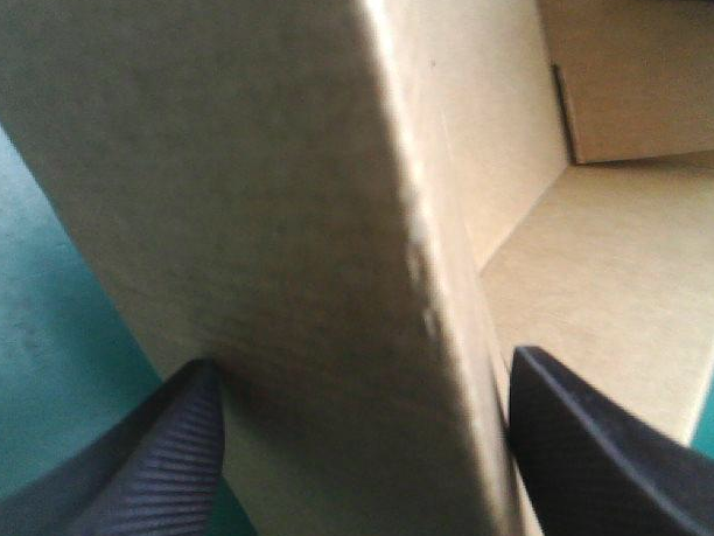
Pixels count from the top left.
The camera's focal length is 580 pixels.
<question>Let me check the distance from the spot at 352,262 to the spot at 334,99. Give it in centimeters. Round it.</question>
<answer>The distance is about 2 cm.</answer>
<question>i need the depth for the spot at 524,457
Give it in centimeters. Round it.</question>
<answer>It's 11 cm away.</answer>
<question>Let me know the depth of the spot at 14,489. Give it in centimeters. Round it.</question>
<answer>Roughly 25 cm from the viewpoint.</answer>
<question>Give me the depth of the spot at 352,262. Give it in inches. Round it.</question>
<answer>It's 3 in away.</answer>
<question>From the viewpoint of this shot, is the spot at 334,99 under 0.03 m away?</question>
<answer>No.</answer>
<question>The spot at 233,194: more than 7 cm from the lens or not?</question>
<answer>Yes.</answer>
